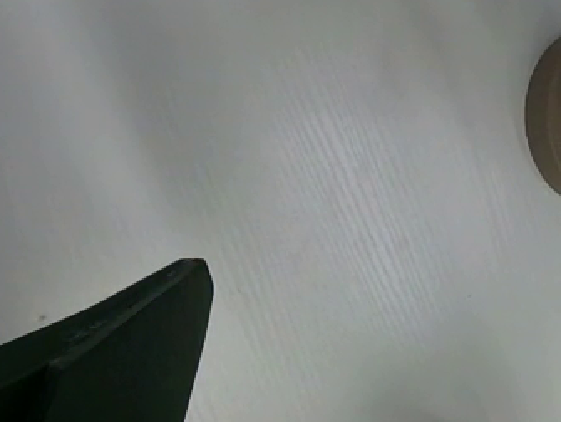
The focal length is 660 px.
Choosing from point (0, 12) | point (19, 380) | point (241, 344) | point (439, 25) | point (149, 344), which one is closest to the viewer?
point (19, 380)

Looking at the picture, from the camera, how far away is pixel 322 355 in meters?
0.348

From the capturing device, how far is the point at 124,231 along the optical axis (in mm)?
311

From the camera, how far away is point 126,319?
11.3 cm

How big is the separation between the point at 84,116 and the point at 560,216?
0.930 feet

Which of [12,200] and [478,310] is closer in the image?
[12,200]

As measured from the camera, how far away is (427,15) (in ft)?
1.163

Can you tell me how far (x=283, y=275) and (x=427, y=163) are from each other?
10.3 centimetres

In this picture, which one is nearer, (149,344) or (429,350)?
(149,344)

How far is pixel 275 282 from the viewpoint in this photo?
1.104ft

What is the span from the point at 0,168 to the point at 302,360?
0.167 m

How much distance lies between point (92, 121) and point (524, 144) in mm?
245

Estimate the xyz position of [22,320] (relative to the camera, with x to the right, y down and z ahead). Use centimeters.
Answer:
(-10.8, 4.6, 30.0)

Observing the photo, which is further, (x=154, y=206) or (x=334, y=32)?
(x=334, y=32)

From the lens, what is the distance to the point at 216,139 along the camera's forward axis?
1.054 feet

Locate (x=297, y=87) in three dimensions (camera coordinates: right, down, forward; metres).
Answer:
(0.009, -0.062, 0.333)

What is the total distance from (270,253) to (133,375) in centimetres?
22.0

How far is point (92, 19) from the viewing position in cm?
29.9

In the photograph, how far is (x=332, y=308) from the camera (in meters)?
0.348

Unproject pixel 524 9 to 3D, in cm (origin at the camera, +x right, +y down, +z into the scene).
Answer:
(14.8, -12.3, 37.7)

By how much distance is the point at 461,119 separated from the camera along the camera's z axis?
36.7 cm

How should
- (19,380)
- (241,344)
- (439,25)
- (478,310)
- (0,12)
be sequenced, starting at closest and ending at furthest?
(19,380) < (0,12) < (241,344) < (439,25) < (478,310)

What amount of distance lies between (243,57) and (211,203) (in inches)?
2.84
